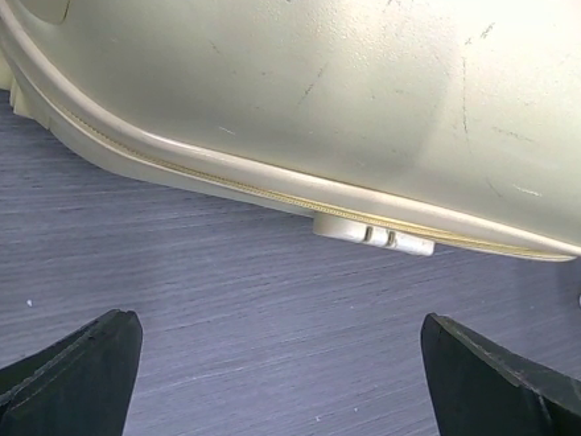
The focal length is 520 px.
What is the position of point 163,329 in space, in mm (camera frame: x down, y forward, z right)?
(69, 318, -79)

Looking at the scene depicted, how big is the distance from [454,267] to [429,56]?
0.332 meters

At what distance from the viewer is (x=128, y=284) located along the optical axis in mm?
310

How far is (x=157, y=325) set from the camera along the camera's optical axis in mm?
316

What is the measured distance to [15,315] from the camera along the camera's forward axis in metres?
0.278

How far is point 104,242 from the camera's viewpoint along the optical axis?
1.000 ft

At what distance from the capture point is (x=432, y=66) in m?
0.142

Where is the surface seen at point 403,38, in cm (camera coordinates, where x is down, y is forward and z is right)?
(-4.6, 13.8, 2.9)

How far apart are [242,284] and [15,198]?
14.5 centimetres

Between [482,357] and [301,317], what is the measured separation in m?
0.270

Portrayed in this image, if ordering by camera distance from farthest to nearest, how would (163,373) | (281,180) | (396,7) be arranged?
(163,373)
(281,180)
(396,7)

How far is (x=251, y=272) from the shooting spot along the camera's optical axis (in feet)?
1.149

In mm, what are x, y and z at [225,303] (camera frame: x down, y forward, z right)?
(56, 339, -43)

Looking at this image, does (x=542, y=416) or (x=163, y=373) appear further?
(x=163, y=373)

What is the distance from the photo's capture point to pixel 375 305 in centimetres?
40.0

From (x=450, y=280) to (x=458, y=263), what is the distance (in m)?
0.017

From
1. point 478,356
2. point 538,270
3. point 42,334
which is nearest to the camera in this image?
point 478,356

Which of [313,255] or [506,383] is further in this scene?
[313,255]

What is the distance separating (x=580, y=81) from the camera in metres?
0.151

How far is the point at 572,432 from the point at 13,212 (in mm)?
287

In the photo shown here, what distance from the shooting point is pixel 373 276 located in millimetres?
400

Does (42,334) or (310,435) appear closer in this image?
(42,334)

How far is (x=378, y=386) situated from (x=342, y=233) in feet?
0.599
